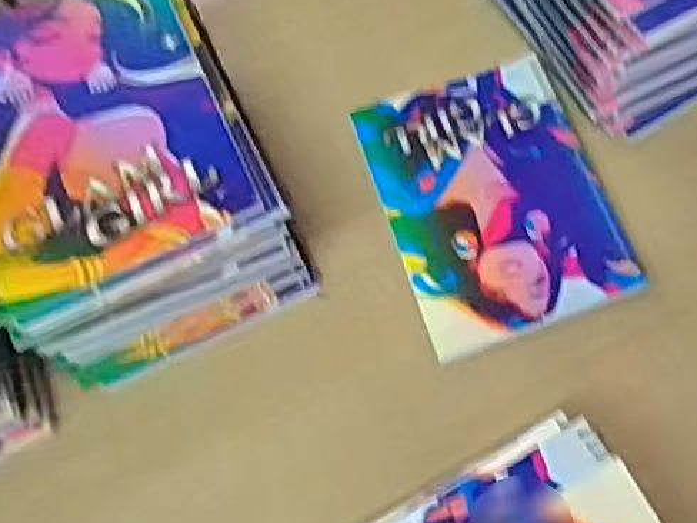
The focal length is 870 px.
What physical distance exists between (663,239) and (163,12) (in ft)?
1.159

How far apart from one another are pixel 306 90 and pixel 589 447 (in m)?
0.353

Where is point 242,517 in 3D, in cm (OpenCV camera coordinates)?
(-6.1, 15.5, 55.9)

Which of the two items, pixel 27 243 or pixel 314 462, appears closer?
pixel 27 243

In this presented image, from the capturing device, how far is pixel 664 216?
0.569m

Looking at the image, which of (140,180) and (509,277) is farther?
(509,277)

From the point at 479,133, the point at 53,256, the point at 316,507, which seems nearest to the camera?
the point at 53,256

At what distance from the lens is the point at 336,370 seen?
57.7cm

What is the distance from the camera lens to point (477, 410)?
549 millimetres

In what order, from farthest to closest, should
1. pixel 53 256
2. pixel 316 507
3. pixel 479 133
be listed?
pixel 479 133
pixel 316 507
pixel 53 256

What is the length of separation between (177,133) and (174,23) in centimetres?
7.9

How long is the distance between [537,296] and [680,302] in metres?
0.093

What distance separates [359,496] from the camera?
0.547 meters

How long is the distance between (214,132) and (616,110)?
27.2cm

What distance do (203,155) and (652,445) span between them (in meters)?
0.322

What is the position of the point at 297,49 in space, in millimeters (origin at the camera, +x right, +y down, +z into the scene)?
(-37, -164, 673)

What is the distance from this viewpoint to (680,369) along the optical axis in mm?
529

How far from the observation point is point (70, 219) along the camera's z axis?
1.658 ft

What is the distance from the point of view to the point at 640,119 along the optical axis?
1.961ft

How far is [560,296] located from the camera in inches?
22.05

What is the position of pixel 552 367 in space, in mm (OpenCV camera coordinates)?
(132, 69, 550)

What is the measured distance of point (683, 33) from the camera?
0.539 meters

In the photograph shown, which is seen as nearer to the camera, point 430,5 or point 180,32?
point 180,32
